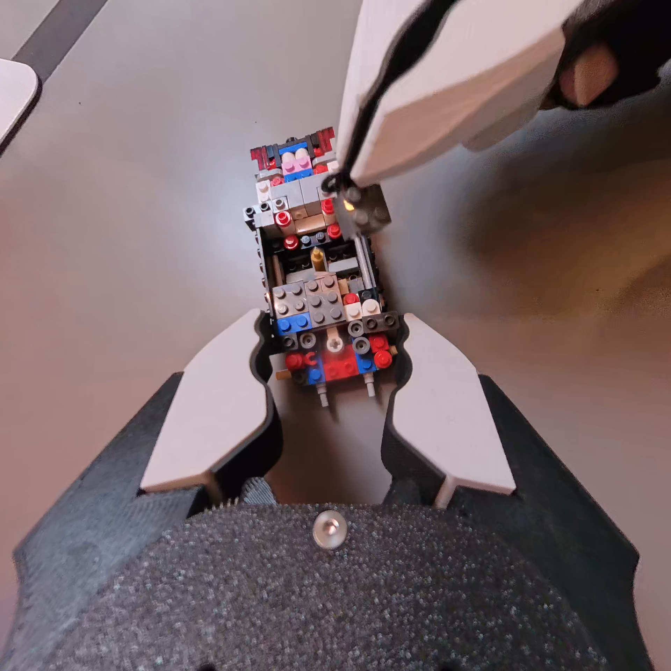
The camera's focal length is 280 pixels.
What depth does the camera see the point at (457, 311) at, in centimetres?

14.6

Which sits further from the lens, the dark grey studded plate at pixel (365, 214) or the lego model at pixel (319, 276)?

lego model

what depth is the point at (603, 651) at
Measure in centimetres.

4.0

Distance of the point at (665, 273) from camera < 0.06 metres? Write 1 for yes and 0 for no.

0

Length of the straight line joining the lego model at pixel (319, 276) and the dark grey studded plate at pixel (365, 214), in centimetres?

4.3

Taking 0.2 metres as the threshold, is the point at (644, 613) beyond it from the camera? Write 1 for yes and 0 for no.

0

